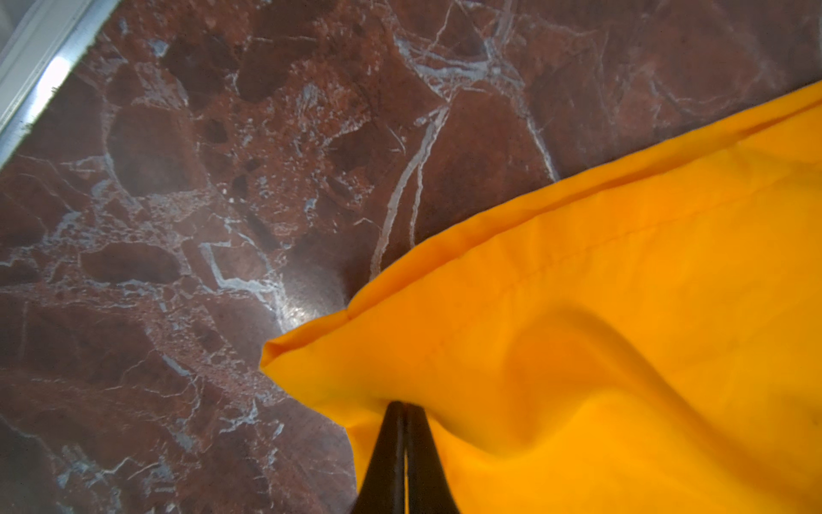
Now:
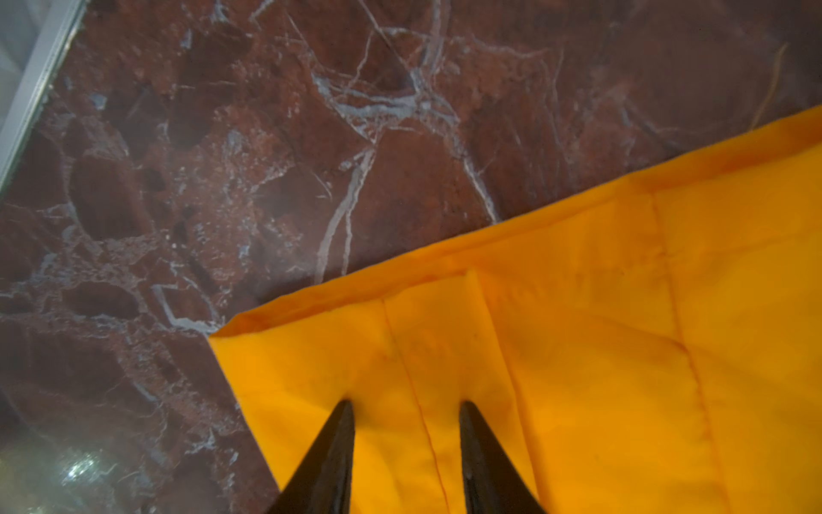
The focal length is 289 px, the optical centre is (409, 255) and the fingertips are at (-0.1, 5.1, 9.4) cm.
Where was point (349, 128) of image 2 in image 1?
[426, 87]
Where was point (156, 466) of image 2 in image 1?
[181, 452]
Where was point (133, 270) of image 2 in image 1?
[178, 228]
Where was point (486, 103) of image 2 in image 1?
[547, 71]
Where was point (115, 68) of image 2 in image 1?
[183, 16]
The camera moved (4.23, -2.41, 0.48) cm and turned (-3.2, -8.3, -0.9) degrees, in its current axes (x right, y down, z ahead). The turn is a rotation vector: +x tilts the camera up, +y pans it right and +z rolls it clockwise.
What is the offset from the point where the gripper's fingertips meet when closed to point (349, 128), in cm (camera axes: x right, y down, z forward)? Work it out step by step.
Same point in image 1: (426, 87)
Lens distortion: small
Without the rotation = (426, 87) rotated by (3.2, 8.3, 0.9) degrees = (473, 62)
Shift in x = 473 - 349 = 124 px
Pixels from centre = 473 - 409 = 64 px
Depth = (focal length · move right - pixels from centre · move ahead) / shift = (289 · 4.23 - 64 · 0.48) / 124 = (1222.47 - 30.72) / 124 = 1191.75 / 124 = 9.6 cm
Right of the camera ≈ -2.0 cm
Down from the camera ≈ -4.0 cm
Offset = (right, down, depth) - fingertips = (-2.0, -4.0, 9.6) - (-0.1, 5.1, 9.4) = (-1.9, -9.1, 0.2) cm
Between the fingers? no
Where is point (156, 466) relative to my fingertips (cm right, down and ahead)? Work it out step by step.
Same point in image 1: (181, 452)
Lens distortion: small
Without the rotation = (181, 452) rotated by (3.2, 8.3, 0.9) degrees = (246, 410)
Shift in x = 246 - 156 = 90 px
Pixels from centre = 246 - 409 = -163 px
Depth = (focal length · move right - pixels from centre · move ahead) / shift = (289 · 4.23 - (-163) · 0.48) / 90 = (1222.47 - (-78.24)) / 90 = 1300.71 / 90 = 14.5 cm
Right of the camera ≈ -12.8 cm
Down from the camera ≈ 9.9 cm
Offset = (right, down, depth) - fingertips = (-12.8, 9.9, 14.5) - (-0.1, 5.1, 9.4) = (-12.7, 4.8, 5.1) cm
Between the fingers? no
